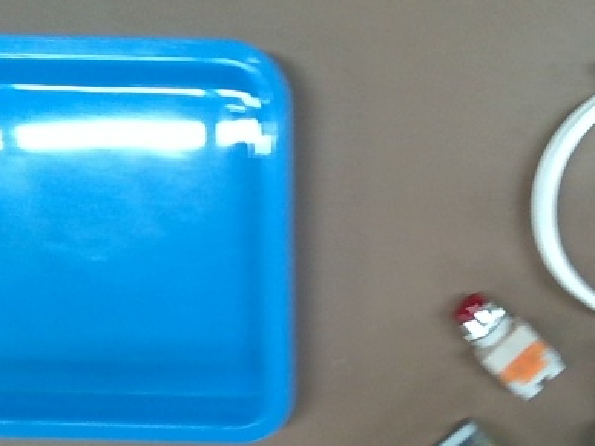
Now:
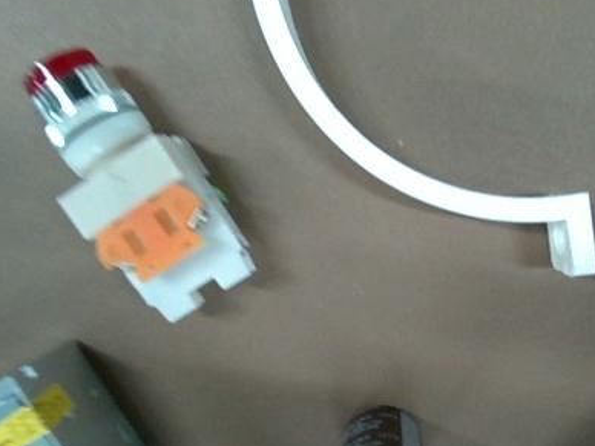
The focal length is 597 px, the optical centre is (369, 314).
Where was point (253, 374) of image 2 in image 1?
[558, 412]
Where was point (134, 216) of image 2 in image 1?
[517, 360]
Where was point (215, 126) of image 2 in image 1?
[525, 306]
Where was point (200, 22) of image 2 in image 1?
[512, 265]
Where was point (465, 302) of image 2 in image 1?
out of view
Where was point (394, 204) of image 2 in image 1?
out of view
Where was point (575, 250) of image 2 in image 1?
out of view
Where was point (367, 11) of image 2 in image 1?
[585, 242]
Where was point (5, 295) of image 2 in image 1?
[434, 405]
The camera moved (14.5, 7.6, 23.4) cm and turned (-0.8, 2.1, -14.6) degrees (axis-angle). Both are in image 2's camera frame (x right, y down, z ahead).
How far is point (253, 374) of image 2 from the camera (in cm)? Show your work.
In image 1: (558, 412)
Lens distortion: small
With the camera's turn undone = (558, 412) rotated by (0.8, -2.1, 14.6) degrees = (505, 444)
Shift in x = 505 - 253 = 252 px
Pixels from centre = 505 - 369 = 136 px
Depth = (focal length * move right - pixels from centre * move ahead) / shift = (597 * 14.5 - 136 * 23.4) / 252 = (8656.5 - 3182.4) / 252 = 5474.1 / 252 = 21.7 cm
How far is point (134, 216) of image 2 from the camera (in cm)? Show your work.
In image 1: (517, 360)
Lens distortion: small
With the camera's turn undone = (517, 360) rotated by (0.8, -2.1, 14.6) degrees = (479, 384)
Shift in x = 479 - 134 = 345 px
Pixels from centre = 479 - 369 = 110 px
Depth = (focal length * move right - pixels from centre * move ahead) / shift = (597 * 14.5 - 110 * 23.4) / 345 = (8656.5 - 2574) / 345 = 6082.5 / 345 = 17.6 cm
